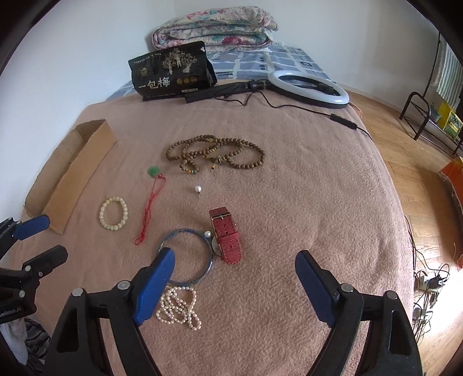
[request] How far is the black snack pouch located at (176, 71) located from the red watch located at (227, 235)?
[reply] 433 mm
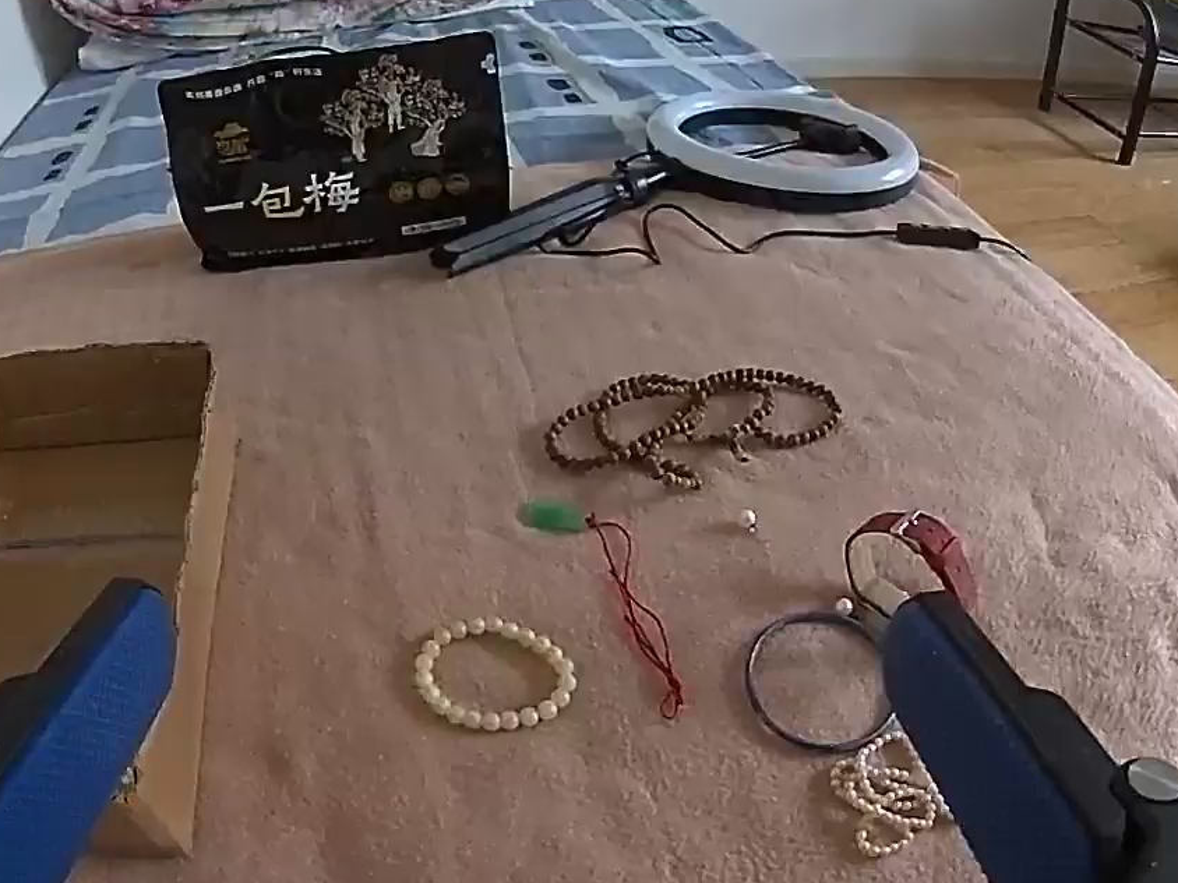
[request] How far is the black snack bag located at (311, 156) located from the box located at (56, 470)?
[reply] 271 mm
